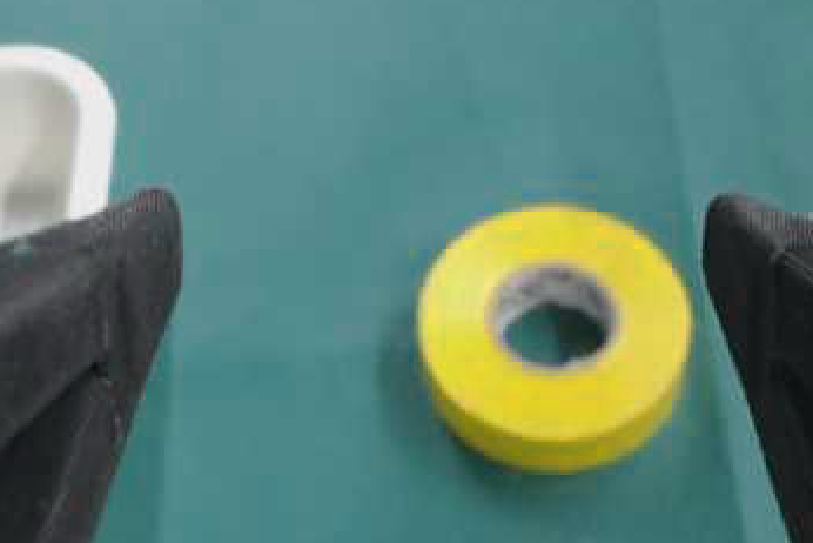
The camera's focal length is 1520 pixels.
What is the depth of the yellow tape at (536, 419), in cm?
40.8
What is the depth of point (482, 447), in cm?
40.6
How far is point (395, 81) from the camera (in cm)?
49.2
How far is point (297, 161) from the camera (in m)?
0.474
